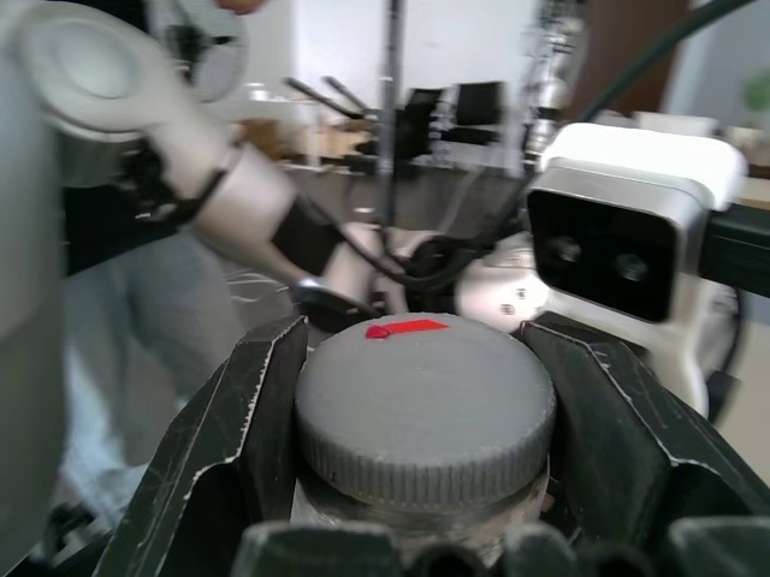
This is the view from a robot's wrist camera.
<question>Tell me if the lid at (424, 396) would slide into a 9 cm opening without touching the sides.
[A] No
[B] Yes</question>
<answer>B</answer>
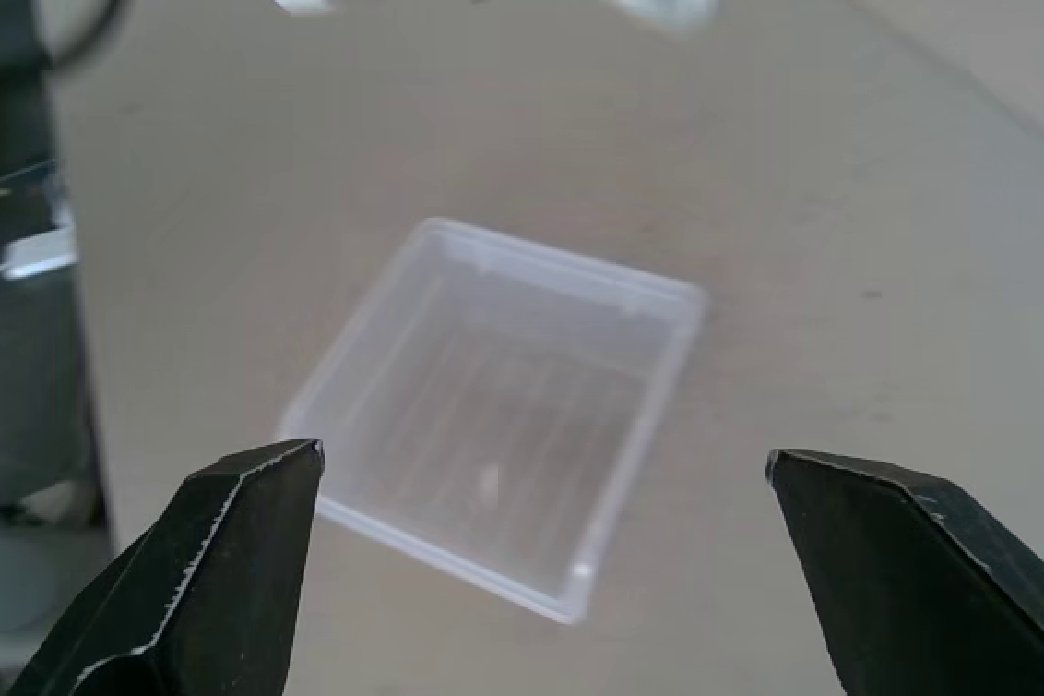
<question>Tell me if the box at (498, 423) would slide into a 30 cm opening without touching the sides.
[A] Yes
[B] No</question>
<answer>A</answer>
